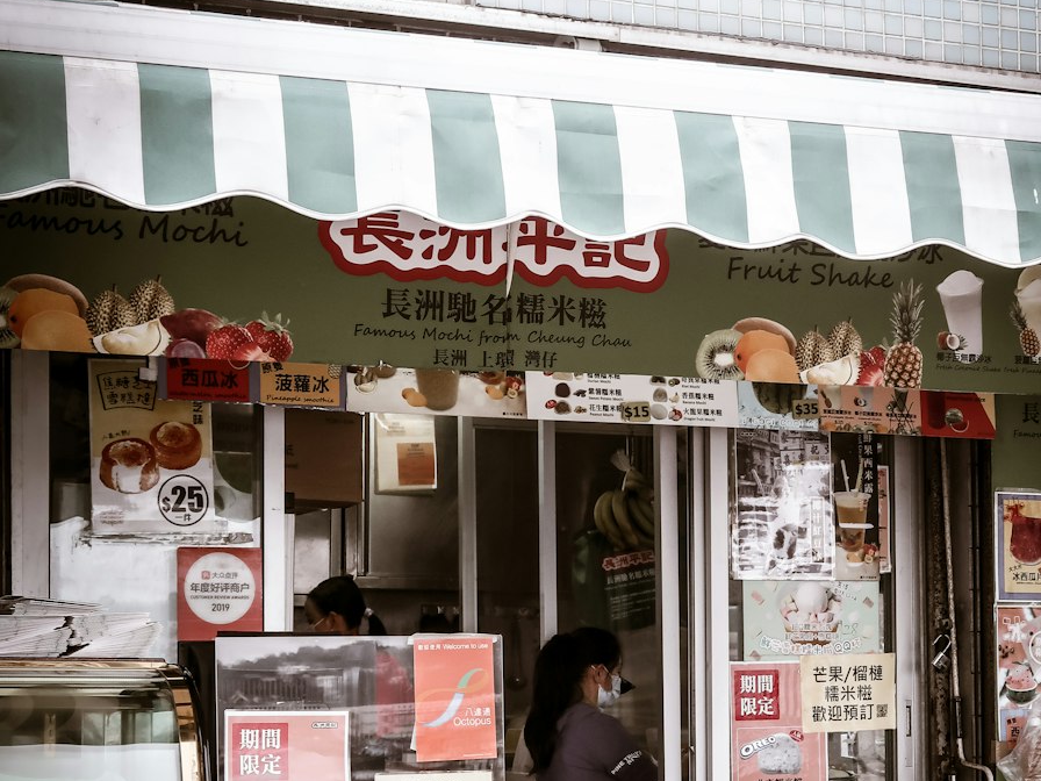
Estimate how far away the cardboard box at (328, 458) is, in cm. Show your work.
Opposite edges: (323, 411), (323, 507)
Real size ≈ 35.1 cm
Size in the image = 507 − 411 = 96 px
Focal length ≈ 1550 px
Distance from the camera = focal length × real size ÷ size in the image = 1550 × 35.1 ÷ 96 = 566.7 cm
